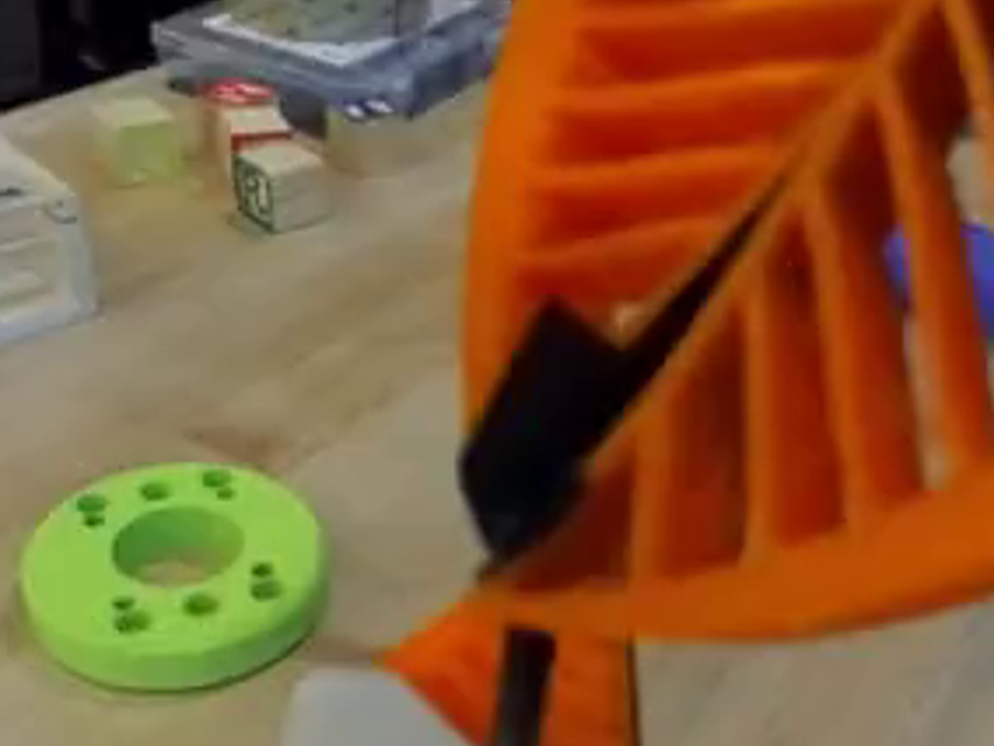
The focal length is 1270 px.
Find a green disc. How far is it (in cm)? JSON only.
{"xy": [173, 558], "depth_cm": 40.5}
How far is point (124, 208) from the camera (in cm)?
59.1
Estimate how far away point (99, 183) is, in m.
0.607
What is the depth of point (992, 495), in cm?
9.7
